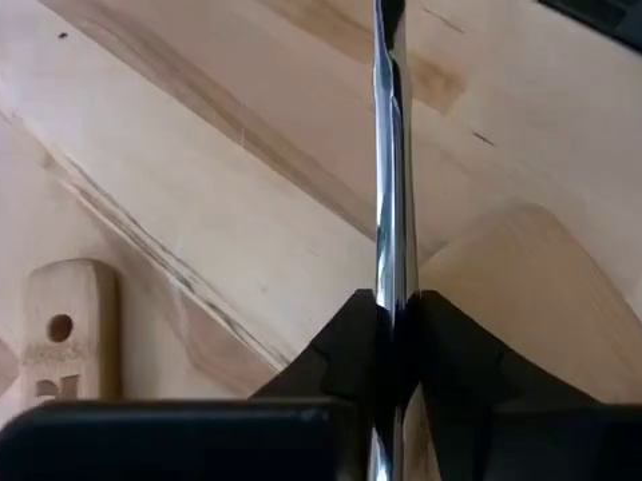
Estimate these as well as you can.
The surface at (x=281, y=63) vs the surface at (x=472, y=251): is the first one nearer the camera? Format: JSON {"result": false}
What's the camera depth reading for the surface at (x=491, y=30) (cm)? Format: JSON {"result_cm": 12.8}
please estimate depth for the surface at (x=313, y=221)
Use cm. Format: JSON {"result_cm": 12.4}
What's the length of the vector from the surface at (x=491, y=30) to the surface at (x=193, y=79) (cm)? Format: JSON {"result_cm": 9.5}
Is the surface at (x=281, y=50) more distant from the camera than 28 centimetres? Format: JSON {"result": false}
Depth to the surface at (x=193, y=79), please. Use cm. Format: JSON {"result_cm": 14.4}
